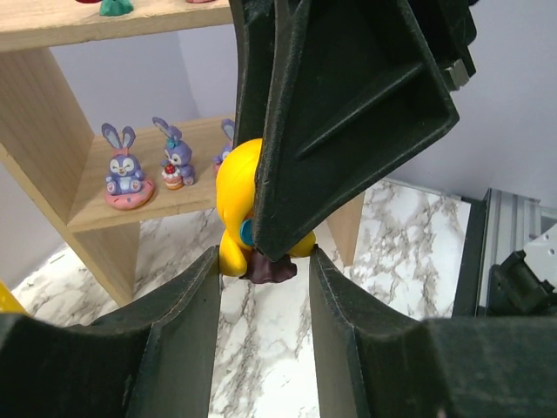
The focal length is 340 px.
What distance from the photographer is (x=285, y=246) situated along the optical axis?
0.400 ft

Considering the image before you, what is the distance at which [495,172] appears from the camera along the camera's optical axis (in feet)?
2.225

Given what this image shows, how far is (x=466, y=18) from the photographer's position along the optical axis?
10.9 cm

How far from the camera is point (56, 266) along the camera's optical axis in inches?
25.22

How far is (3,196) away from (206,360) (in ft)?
2.088

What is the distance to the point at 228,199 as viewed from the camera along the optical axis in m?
0.125

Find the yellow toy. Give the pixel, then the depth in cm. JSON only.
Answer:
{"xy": [237, 197], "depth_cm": 12.4}

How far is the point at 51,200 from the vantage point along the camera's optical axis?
0.392 metres

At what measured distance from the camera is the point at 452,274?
583 mm

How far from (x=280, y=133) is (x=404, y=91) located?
47 millimetres

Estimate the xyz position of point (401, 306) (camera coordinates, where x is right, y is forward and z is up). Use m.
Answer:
(0.195, 0.549, -0.151)

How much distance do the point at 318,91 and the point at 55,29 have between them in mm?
271

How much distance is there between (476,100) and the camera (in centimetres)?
60.3

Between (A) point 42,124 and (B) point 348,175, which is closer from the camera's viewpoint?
(B) point 348,175

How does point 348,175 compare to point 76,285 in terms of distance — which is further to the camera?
point 76,285

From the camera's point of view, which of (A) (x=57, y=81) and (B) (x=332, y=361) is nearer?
(B) (x=332, y=361)

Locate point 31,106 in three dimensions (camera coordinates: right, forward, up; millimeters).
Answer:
(-285, 385, 122)

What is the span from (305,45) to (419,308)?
53.2cm
